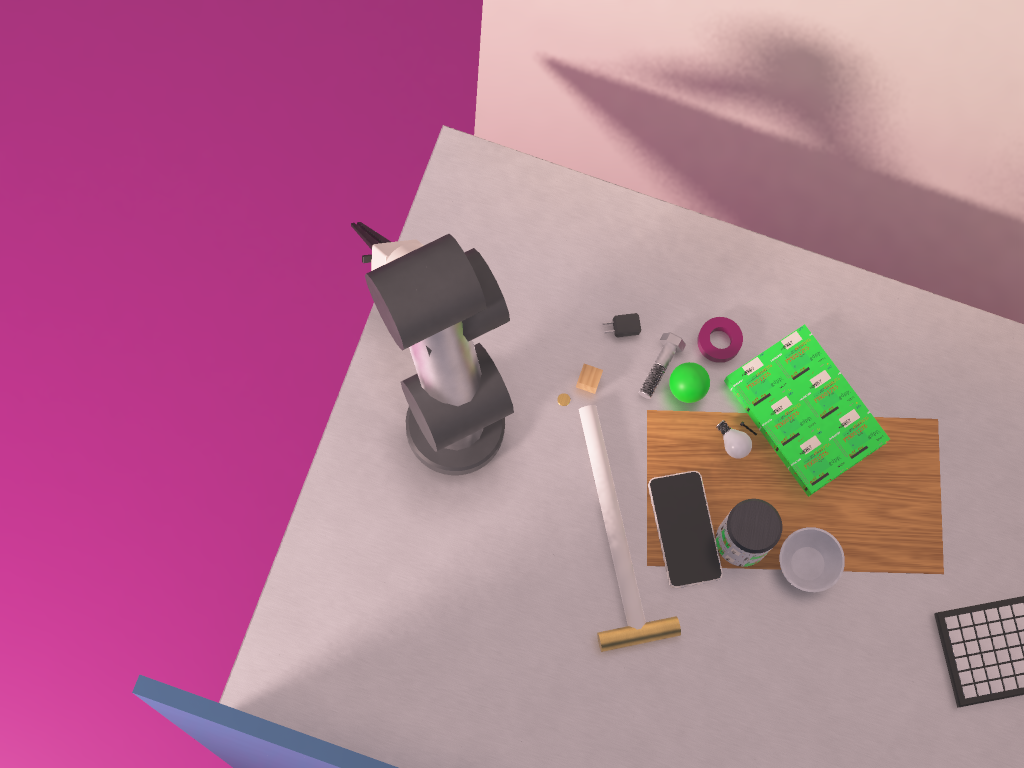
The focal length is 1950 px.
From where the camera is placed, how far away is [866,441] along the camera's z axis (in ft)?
8.88

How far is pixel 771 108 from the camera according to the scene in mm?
2884

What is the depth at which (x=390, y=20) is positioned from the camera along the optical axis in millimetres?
3593

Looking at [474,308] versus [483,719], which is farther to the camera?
[483,719]

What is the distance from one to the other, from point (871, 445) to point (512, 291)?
546 mm

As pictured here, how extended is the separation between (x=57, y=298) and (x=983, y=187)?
1.60m

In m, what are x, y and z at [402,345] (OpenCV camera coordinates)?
(-0.132, -0.046, 2.352)

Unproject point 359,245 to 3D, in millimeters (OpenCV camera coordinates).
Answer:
(-272, -247, 3477)

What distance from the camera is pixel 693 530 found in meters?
2.68

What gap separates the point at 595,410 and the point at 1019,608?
638 millimetres

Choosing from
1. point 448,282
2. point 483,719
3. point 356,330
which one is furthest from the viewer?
point 356,330

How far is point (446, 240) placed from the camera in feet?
7.73

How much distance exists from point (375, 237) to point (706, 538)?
2.003 feet

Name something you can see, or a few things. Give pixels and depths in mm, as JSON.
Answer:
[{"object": "block", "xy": [589, 378], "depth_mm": 2708}, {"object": "ball", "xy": [689, 382], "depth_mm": 2685}]

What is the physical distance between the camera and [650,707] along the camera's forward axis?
103.24 inches

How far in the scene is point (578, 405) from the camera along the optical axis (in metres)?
2.73

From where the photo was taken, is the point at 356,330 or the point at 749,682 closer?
the point at 749,682

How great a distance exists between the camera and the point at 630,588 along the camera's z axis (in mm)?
2637
